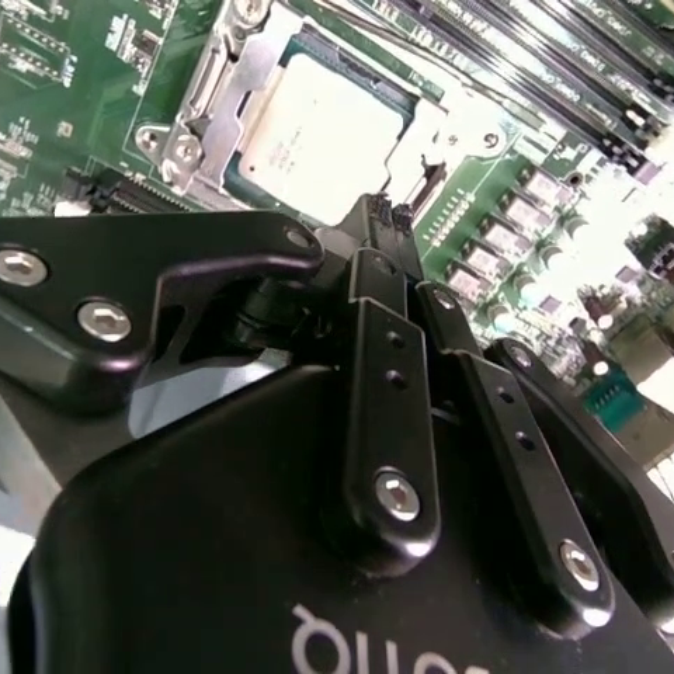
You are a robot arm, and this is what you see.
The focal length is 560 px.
How wide do my fingers need to spread to hold the cpu @ (323, 129)?

4.3 cm

